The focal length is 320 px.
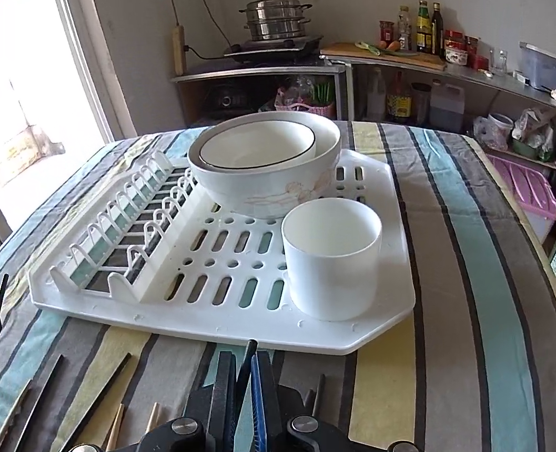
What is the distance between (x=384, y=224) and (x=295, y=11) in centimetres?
121.7

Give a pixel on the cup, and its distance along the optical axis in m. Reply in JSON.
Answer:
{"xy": [332, 264], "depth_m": 0.191}

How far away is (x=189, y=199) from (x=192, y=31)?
1.345 m

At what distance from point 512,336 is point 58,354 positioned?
39.4 cm

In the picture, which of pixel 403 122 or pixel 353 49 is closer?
pixel 353 49

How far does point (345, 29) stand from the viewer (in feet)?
4.319

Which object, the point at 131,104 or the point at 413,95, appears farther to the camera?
the point at 413,95

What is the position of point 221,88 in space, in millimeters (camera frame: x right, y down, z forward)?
(-242, -643, 1390)

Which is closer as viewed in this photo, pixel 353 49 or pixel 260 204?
pixel 260 204

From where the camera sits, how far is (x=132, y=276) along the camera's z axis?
28.5 cm

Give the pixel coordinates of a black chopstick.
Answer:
(246, 362)

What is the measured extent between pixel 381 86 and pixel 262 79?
52.5 centimetres

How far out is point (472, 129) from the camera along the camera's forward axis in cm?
126.2

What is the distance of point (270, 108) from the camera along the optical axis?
52.40 inches

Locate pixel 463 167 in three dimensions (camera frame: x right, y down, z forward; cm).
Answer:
(26.8, -9.5, 41.1)

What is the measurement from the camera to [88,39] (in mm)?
927

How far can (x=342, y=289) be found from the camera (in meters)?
0.203

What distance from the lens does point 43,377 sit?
0.204 m

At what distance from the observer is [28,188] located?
7.747 ft
